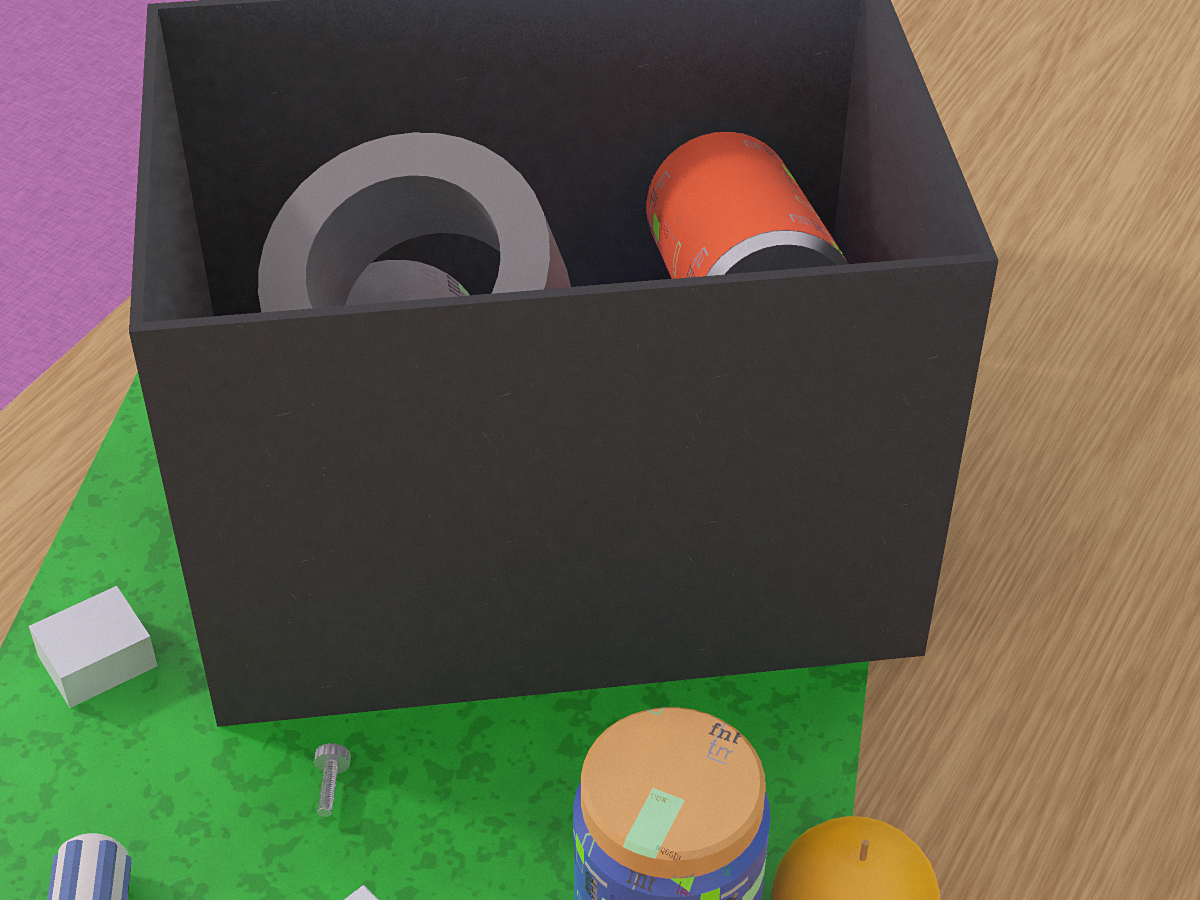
Question: Please tell me the depth of the jar seen at (671, 811) as seen from the camera.
(A) 67.3cm (B) 121.3cm (C) 218.5cm
Answer: (A)

Question: Let me check the distance from the spot at pixel (655, 141) to the spot at pixel (930, 644).
(A) 16.0cm (B) 25.1cm
Answer: (B)

Question: How much is the distance from the block seen at (93, 646) to the bolt seen at (330, 767)?
(A) 8.0cm (B) 11.6cm
Answer: (B)

Question: If I'm looking through this camera, how far away is the bolt seen at (330, 767)?
(A) 132.7cm (B) 80.2cm
Answer: (B)

Question: Along the viewing direction, how far away is the block seen at (93, 646)?
(A) 83.2cm (B) 50.7cm (C) 30.9cm
Answer: (A)

